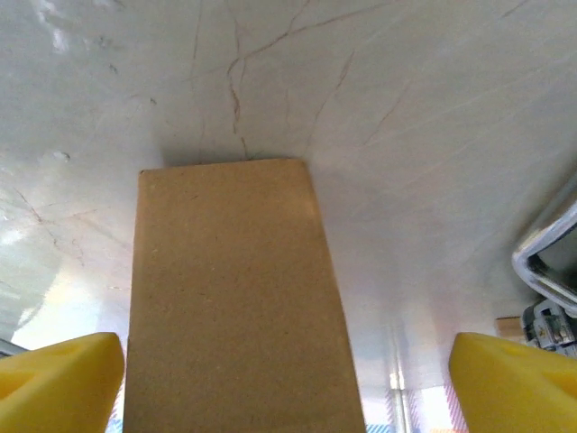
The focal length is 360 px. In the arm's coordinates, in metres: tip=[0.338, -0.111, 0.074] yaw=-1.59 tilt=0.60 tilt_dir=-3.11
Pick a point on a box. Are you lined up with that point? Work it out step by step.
Box: pixel (239, 347)
Spot straight below the gripper: (279, 177)
Error right in the image ≈ -0.010 m
Error up in the image ≈ 0.015 m, after correcting for the viewing angle (in raw pixels, the point is below the landing spot)
Image right, in the arm's axes = (cos(yaw), sin(yaw)) = (cos(-1.59), sin(-1.59)) = (-0.019, -1.000)
Image up, in the arm's axes = (-sin(yaw), cos(yaw)) = (1.000, -0.019)
Move = error right · image right + error up · image up = -0.010 · (-0.019, -1.000) + 0.015 · (1.000, -0.019) = (0.015, 0.010) m
New position = tip + move = (0.338, -0.111) + (0.015, 0.010) = (0.353, -0.101) m
Length of the move = √(0.015² + 0.010²) = 0.018 m
Lined up (within 0.02 m)? 0.018 < 0.02, so yes
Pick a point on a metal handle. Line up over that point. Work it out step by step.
Metal handle: pixel (557, 220)
Spot straight below the gripper: (279, 177)
Error right in the image ≈ 0.099 m
Error up in the image ≈ -0.012 m
Image right, in the arm's axes = (cos(yaw), sin(yaw)) = (cos(-1.59), sin(-1.59)) = (-0.019, -1.000)
Image up, in the arm's axes = (-sin(yaw), cos(yaw)) = (1.000, -0.019)
Move = error right · image right + error up · image up = 0.099 · (-0.019, -1.000) + (-0.012) · (1.000, -0.019) = (-0.014, -0.099) m
New position = tip + move = (0.338, -0.111) + (-0.014, -0.099) = (0.324, -0.210) m
Length of the move = √((-0.014)² + (-0.099)²) = 0.100 m
Lined up before the move (within 0.02 m)? 0.100 ≥ 0.02, so no
